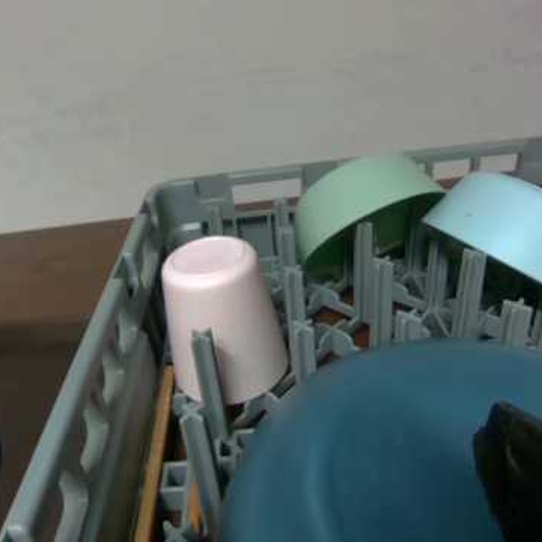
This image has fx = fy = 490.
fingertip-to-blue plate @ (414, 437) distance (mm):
98
